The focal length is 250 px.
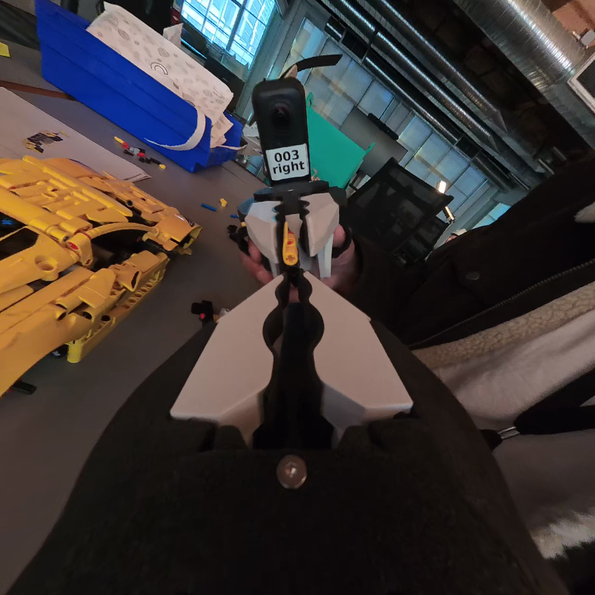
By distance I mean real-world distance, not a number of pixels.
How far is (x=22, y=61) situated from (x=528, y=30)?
4.01 metres

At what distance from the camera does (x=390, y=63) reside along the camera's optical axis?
4854 mm

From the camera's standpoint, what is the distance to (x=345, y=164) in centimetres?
128.5

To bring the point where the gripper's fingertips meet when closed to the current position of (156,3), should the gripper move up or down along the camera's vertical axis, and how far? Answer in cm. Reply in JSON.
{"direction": "up", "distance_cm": 126.5}

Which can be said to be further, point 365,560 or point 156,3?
point 156,3

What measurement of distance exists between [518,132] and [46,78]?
6.00 m

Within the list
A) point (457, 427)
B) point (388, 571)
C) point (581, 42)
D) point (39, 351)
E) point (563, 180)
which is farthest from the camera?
point (581, 42)

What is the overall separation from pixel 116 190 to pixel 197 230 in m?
0.08

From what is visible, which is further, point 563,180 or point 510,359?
point 563,180

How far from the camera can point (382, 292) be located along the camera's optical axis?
34.2 centimetres

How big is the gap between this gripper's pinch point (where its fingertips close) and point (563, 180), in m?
0.34

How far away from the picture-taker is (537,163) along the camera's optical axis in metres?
4.32

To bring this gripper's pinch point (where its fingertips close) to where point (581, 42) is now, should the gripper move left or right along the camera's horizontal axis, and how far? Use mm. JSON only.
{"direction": "right", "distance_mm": 3071}

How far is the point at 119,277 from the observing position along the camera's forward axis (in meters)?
0.17

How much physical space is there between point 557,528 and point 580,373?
0.12 metres

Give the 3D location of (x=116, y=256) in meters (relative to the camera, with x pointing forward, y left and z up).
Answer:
(0.193, 0.140, 0.031)

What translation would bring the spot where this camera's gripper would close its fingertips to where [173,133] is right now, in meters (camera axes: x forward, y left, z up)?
(0.286, 0.218, 0.273)

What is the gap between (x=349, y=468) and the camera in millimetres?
50

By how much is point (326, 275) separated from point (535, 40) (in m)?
4.08

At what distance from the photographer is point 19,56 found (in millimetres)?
424

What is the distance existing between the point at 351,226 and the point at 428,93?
525.1 centimetres

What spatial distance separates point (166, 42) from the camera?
49.3cm

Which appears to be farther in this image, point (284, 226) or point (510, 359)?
point (510, 359)

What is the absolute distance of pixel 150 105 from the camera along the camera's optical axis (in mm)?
418

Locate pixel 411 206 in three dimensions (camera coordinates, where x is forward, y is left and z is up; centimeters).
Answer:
(118.6, -54.3, 43.4)

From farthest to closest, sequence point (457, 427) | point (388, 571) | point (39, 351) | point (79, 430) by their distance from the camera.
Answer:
point (79, 430), point (39, 351), point (457, 427), point (388, 571)

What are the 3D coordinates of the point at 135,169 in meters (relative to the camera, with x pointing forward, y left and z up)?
(0.362, 0.234, 0.185)
